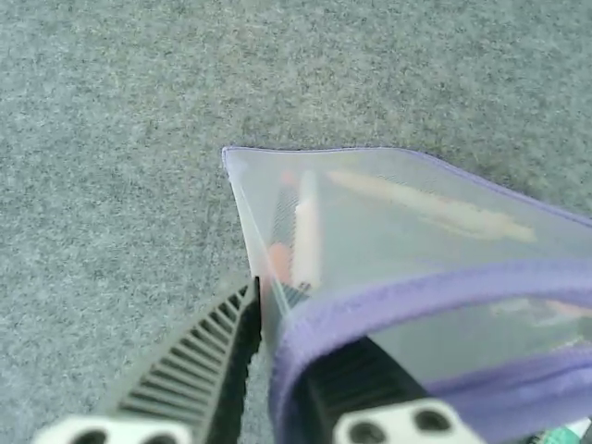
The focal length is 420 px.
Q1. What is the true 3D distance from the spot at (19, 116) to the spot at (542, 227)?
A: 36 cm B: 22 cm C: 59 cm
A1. A

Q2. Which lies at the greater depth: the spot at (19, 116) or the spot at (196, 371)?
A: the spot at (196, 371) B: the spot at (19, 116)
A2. B

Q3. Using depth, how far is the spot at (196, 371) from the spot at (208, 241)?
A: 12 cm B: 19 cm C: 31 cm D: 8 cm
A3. B

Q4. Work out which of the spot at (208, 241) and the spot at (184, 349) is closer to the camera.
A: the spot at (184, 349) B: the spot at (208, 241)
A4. A

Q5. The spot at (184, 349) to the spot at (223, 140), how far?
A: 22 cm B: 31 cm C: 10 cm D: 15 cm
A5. A

